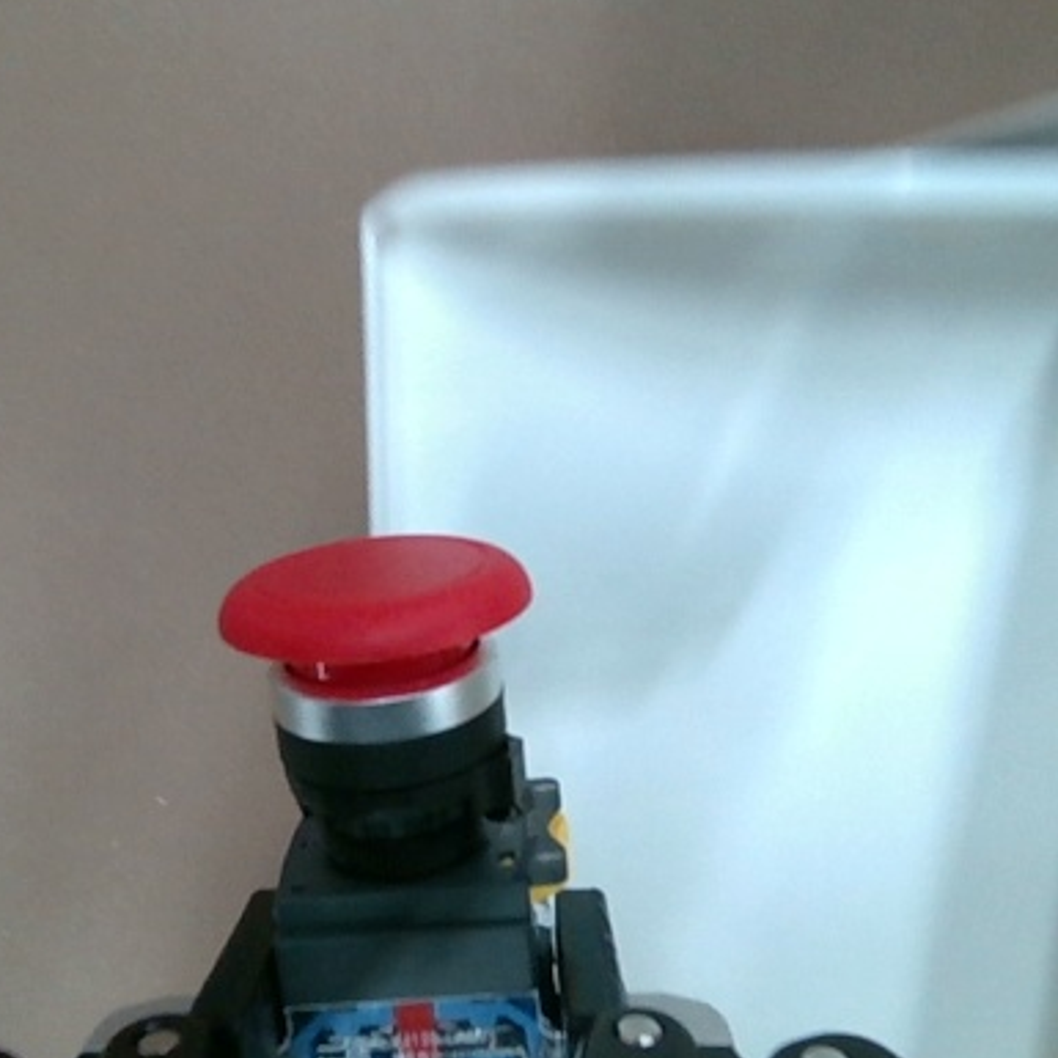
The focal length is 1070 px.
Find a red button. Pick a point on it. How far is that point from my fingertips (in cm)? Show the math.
Where the fingertips would meet: pixel (425, 943), depth ~ 16.4 cm
Red button: pixel (388, 614), depth ~ 13.1 cm
Ahead = object depth - fingertip depth = 13.1 - 16.4 = -3.3 cm
Right of the fingertips ~ -0.2 cm
Down from the fingertips ~ -5.3 cm
Distance = sqrt(ahead**2 + right**2 + down**2) = sqrt((-3.3)**2 + (-0.2)**2 + (-5.3)**2) = 6.2 cm
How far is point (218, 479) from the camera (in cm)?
35.2
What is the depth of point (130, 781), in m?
0.383
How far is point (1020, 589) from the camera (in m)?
0.211
